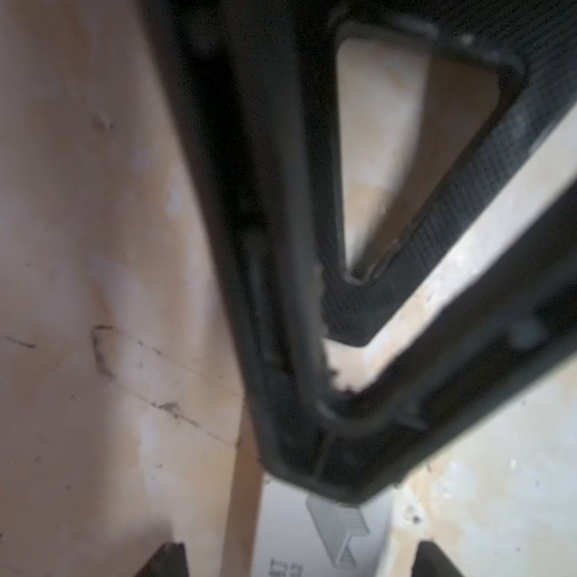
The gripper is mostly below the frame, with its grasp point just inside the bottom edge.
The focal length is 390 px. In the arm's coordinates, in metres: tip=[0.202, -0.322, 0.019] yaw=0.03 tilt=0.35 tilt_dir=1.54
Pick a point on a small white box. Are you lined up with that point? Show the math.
Small white box: at (318, 549)
Spot straight below the gripper: (294, 565)
Offset right in the picture ≈ 0.006 m
Offset up in the picture ≈ 0.004 m
Picture right, in the arm's axes = (cos(yaw), sin(yaw)) = (cos(0.03), sin(0.03)) = (1.000, 0.030)
Picture up, in the arm's axes = (-sin(yaw), cos(yaw)) = (-0.030, 1.000)
Move = offset right * picture right + offset up * picture up = 0.006 * (1.000, 0.030) + 0.004 * (-0.030, 1.000) = (0.006, 0.004) m
Target = tip + move = (0.202, -0.322) + (0.006, 0.004) = (0.208, -0.318) m
Distance to move = sqrt(0.006^2 + 0.004^2) = 0.007 m
Lined up (within 0.02 m)? 0.007 < 0.02, so yes
